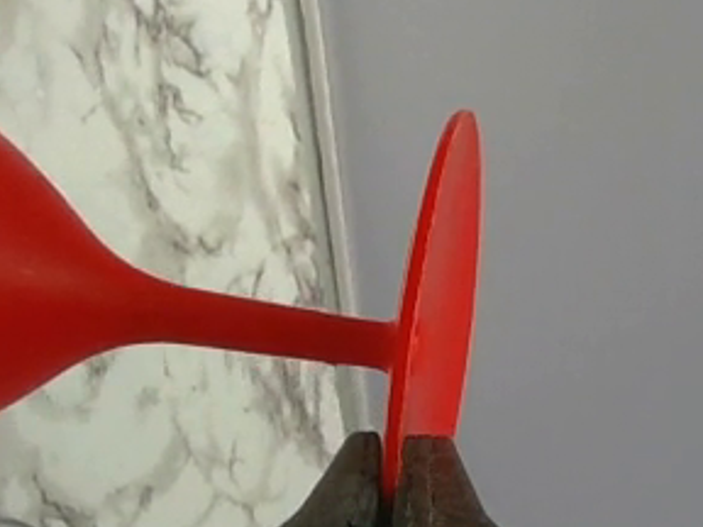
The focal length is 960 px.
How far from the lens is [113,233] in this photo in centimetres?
53.7

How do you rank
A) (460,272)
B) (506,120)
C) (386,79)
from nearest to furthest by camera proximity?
(460,272)
(506,120)
(386,79)

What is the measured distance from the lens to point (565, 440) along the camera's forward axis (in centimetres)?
64.7

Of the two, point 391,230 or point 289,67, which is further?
point 391,230

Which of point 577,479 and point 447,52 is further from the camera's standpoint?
point 577,479

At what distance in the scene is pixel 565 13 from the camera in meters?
0.546

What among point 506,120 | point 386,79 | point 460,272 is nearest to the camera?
point 460,272

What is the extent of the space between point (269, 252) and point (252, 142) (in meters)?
0.072

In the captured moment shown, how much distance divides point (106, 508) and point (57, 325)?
433 mm

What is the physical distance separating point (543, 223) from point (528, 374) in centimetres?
11.2

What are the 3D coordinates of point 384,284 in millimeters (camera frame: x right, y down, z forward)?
(25, 16, 700)

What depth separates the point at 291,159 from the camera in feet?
2.100

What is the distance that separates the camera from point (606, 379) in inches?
23.93

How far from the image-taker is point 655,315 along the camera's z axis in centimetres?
57.1

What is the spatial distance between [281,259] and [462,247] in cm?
48.1

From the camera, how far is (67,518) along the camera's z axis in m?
0.534

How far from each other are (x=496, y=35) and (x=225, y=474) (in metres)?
0.325

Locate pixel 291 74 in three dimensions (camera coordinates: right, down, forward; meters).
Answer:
(-0.037, -0.120, 0.631)

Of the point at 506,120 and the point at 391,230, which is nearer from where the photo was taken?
the point at 506,120

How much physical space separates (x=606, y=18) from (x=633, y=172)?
88 mm

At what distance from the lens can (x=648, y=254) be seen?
22.12 inches

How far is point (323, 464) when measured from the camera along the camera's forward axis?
70.5 centimetres

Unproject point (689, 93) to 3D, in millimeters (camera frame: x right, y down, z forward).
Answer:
(184, -92, 515)
